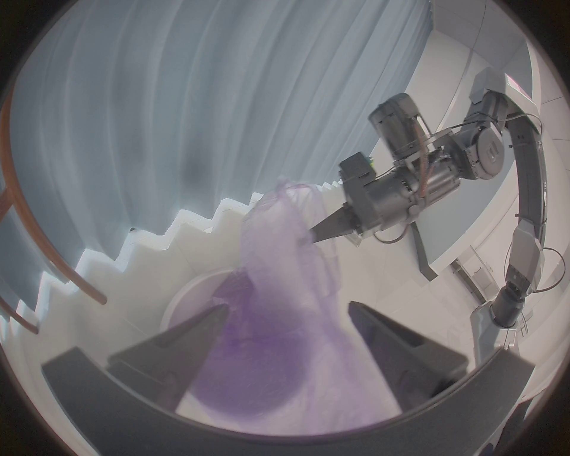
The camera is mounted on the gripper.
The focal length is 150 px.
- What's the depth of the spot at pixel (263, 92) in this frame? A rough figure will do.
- 42 cm
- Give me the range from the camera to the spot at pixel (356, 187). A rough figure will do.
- 13 cm
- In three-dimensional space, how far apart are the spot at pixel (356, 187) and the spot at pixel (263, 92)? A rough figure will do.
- 54 cm
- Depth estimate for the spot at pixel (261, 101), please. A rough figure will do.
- 44 cm
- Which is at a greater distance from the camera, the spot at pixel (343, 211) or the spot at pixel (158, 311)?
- the spot at pixel (158, 311)
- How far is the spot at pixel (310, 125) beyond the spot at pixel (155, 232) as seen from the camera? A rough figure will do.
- 23 cm
